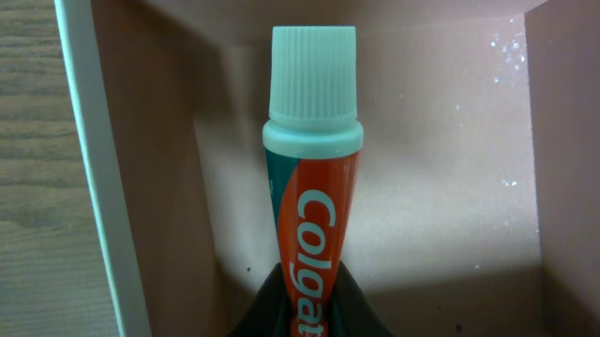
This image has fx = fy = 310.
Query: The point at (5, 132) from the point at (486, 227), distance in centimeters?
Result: 26.8
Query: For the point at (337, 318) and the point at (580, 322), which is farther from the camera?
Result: point at (580, 322)
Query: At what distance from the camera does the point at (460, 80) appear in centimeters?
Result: 16.8
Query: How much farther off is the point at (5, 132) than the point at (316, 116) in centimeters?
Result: 9.9
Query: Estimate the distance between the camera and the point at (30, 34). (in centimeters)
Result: 15.4
